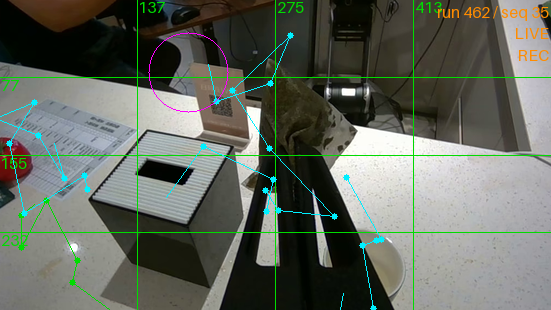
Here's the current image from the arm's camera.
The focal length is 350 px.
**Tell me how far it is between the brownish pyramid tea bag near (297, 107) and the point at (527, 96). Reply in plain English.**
A straight line from the brownish pyramid tea bag near (297, 107) to the point at (527, 96) would be 81cm long.

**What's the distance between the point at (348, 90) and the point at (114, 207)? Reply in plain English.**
Measured in 3D, the distance from the point at (348, 90) to the point at (114, 207) is 108cm.

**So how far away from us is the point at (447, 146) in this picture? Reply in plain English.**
The point at (447, 146) appears at a camera distance of 65cm.

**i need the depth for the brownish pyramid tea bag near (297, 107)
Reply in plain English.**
From the viewpoint of this photo, the brownish pyramid tea bag near (297, 107) is 12cm away.

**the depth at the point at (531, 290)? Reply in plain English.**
In camera coordinates, the point at (531, 290) has a depth of 46cm.

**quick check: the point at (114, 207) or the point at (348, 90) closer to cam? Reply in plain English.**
Between the point at (114, 207) and the point at (348, 90), the lens is nearest to the point at (114, 207).

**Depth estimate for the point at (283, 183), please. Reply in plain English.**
The camera is separated from the point at (283, 183) by 11cm.

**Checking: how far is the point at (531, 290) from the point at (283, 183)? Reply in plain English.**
The actual distance between the point at (531, 290) and the point at (283, 183) is close to 51cm.

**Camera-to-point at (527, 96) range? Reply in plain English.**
The camera depth at the point at (527, 96) is 74cm.

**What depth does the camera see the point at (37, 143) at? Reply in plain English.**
The camera is separated from the point at (37, 143) by 71cm.

